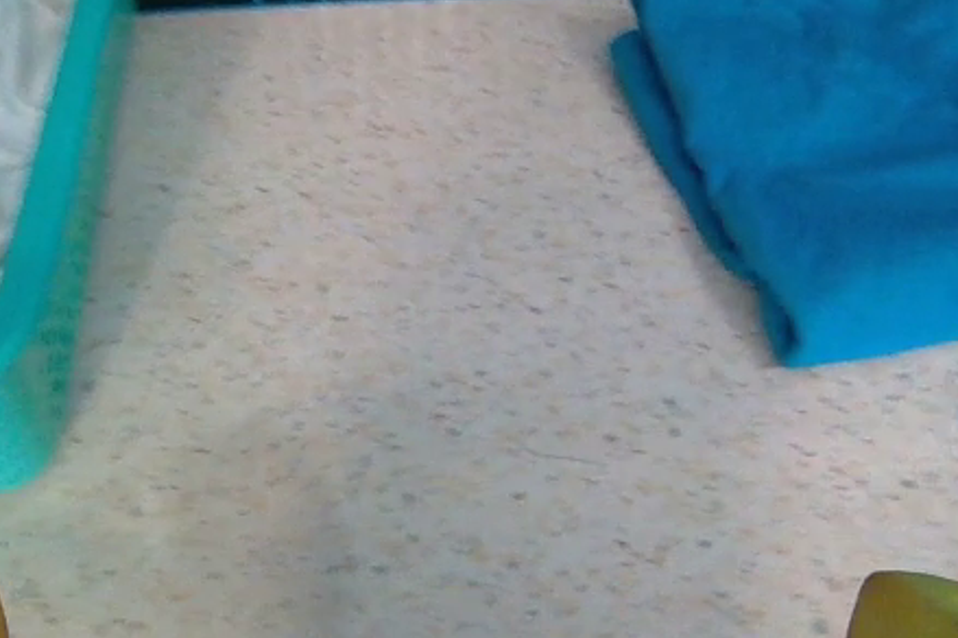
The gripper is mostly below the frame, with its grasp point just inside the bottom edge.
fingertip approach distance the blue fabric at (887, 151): 26.7 centimetres
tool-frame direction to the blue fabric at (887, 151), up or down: down
